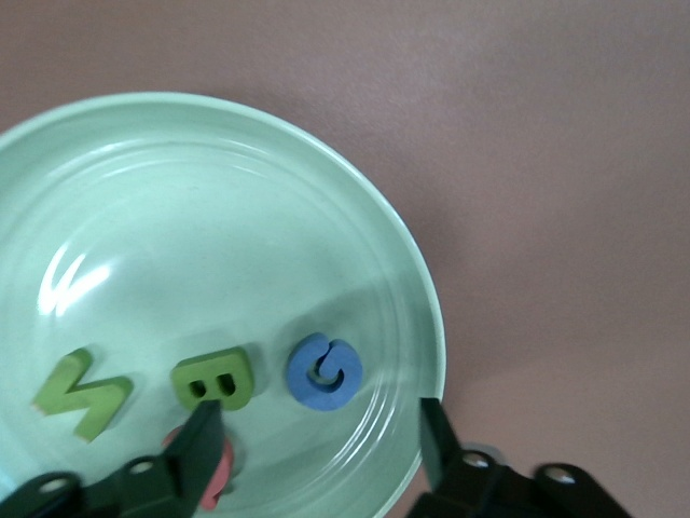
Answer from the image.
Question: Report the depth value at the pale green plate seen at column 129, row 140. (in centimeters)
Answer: 15.0

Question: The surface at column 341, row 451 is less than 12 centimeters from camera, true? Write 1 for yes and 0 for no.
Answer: 0

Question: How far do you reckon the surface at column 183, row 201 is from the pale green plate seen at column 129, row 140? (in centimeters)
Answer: 2.8

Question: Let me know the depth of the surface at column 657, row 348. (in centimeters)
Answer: 18.6

